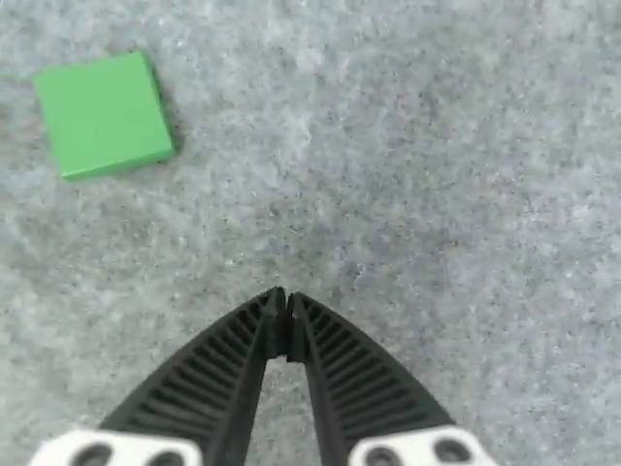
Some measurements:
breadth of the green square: 0.036m
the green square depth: 0.142m
